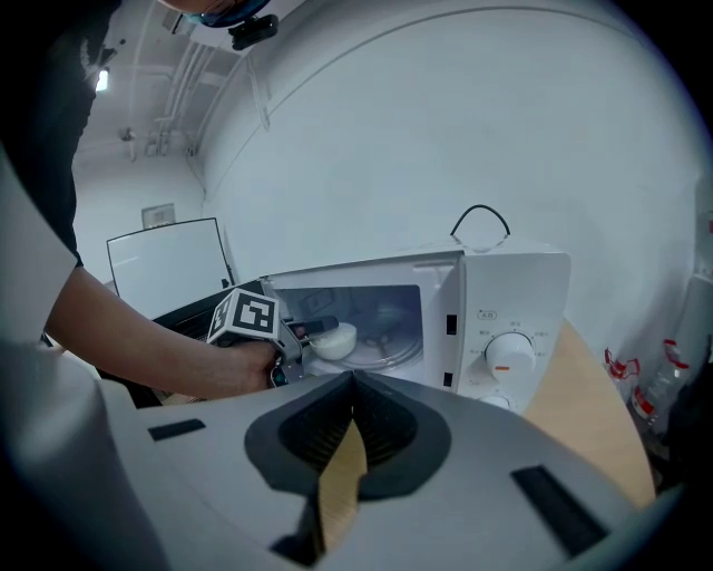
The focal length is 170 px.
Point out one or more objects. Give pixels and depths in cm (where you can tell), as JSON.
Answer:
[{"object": "glass turntable", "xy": [384, 348]}, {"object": "bowl", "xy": [337, 339], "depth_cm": 29.4}]

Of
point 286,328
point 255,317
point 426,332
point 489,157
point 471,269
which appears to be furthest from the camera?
point 489,157

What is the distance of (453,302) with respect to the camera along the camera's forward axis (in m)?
0.143

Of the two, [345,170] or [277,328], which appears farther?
[345,170]

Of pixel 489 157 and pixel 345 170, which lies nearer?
pixel 489 157

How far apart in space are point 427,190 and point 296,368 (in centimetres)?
68.9

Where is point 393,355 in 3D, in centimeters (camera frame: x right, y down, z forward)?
(7.1, 13.2, 30.7)

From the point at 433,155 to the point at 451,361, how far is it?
2.257 ft

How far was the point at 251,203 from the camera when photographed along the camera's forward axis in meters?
1.125

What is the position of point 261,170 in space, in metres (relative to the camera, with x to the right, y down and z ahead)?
(-0.677, -0.827, 0.960)

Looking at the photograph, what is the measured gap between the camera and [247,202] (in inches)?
45.22

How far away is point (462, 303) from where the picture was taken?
121 mm

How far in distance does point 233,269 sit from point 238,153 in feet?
3.970

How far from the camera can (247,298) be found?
0.199 meters

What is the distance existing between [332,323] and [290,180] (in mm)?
970

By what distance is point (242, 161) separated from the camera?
1.042 m

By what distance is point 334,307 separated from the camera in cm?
49.5

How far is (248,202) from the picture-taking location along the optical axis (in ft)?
3.738
